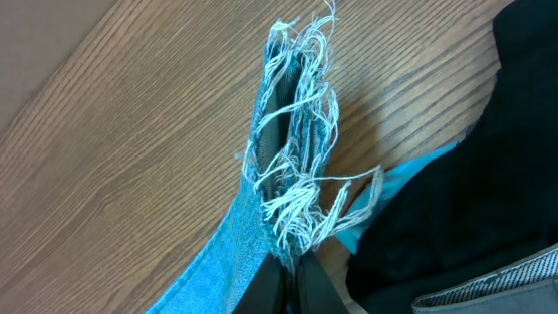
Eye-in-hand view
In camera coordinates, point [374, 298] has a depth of 22.9 centimeters.
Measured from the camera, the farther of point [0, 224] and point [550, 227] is point [0, 224].
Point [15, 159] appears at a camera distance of 41.7 centimeters.
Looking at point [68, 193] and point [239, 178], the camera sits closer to point [239, 178].
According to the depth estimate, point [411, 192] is 23.0 centimeters from the camera.
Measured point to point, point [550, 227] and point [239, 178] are 22.8 centimeters apart.
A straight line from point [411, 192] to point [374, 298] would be 8.0 centimeters long.
